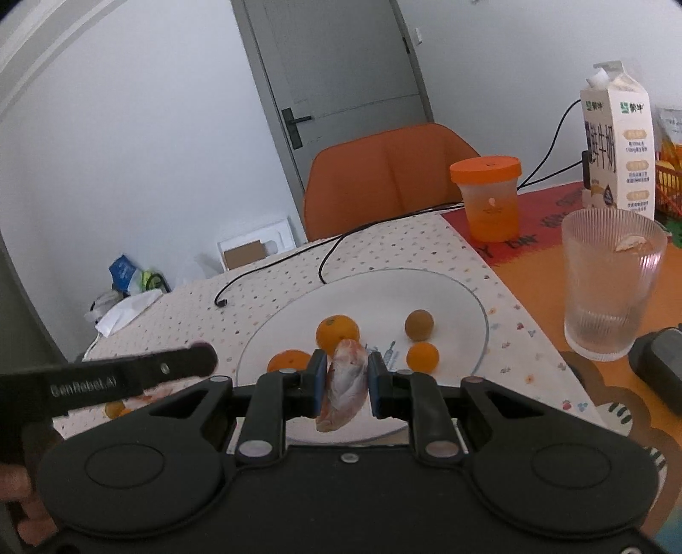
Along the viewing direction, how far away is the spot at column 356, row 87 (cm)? 147.1 cm.
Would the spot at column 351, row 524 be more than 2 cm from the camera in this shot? Yes.
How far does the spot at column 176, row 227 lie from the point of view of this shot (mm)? 1699 mm.
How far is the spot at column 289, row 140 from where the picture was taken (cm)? 156.2 cm.
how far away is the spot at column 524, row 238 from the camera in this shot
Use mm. 386 mm.
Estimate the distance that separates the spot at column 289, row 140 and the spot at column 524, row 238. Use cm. 147.5 cm.
